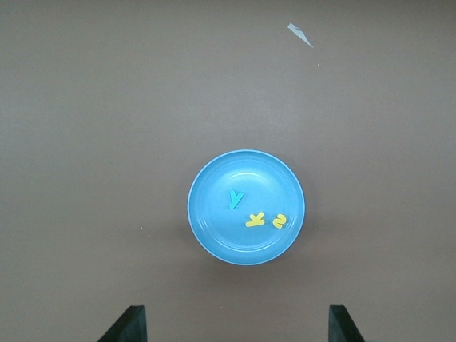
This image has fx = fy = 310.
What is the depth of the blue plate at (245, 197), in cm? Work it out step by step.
True span ≈ 19.6 cm
Edge pixels: (188, 207), (304, 207)
Span in the image = 304 - 188 = 116 px
Depth = focal length × true span / span in the image = 310 × 19.6 / 116 = 52.4 cm
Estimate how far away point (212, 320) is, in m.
0.567
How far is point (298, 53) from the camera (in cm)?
51.6
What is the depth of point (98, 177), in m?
0.533
